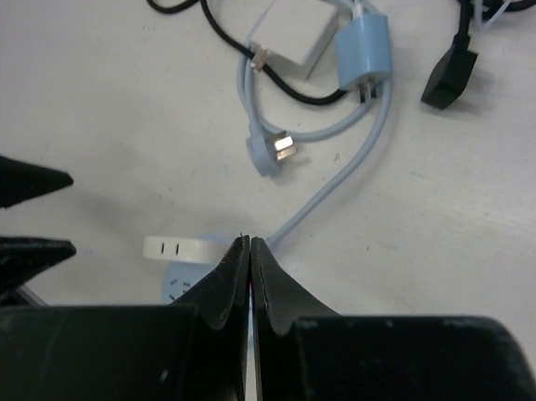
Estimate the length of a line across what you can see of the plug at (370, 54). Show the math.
True size: about 4.0 cm
Opposite edges: (337, 57), (390, 53)
Size in pixels = sqrt((390 - 337)^2 + (57 - 53)^2) = 53 px
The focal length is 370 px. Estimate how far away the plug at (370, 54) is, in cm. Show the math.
Depth = focal length * true size / size in pixels = 370 * 4.0 / 53 = 27.9 cm
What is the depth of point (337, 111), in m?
0.305
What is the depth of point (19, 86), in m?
0.521
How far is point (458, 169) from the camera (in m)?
0.259
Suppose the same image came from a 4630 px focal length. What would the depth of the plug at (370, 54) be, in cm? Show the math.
Depth = focal length * true size / size in pixels = 4630 * 4.0 / 53 = 349.4 cm
